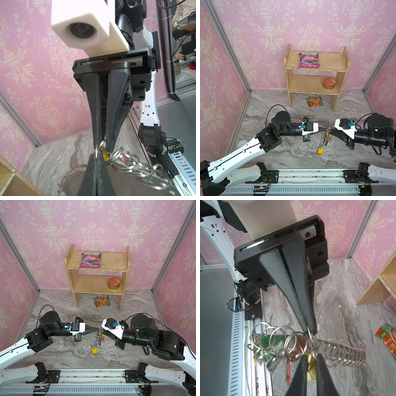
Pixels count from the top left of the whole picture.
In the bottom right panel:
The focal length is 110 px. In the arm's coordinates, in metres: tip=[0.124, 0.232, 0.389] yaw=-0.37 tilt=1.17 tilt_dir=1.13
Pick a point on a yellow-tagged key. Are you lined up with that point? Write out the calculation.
Yellow-tagged key: pixel (311, 365)
Going straight down, the gripper lands at: (291, 387)
Error right in the image ≈ 0.000 m
Error up in the image ≈ -0.005 m (measured parallel to the ground, though from here the point appears above the landing spot)
Image right, in the arm's axes = (cos(yaw), sin(yaw)) = (cos(-0.37), sin(-0.37)) = (0.932, -0.362)
Image up, in the arm's axes = (-sin(yaw), cos(yaw)) = (0.362, 0.932)
Move = error right × image right + error up × image up = 0.000 × (0.932, -0.362) + (-0.005) × (0.362, 0.932) = (-0.002, -0.005) m
Goal = tip + move = (0.124, 0.232) + (-0.002, -0.005) = (0.122, 0.227) m
Length of the move = √((-0.002)² + (-0.005)²) = 0.005 m
Lined up (within 0.02 m)? 0.005 < 0.02, so yes
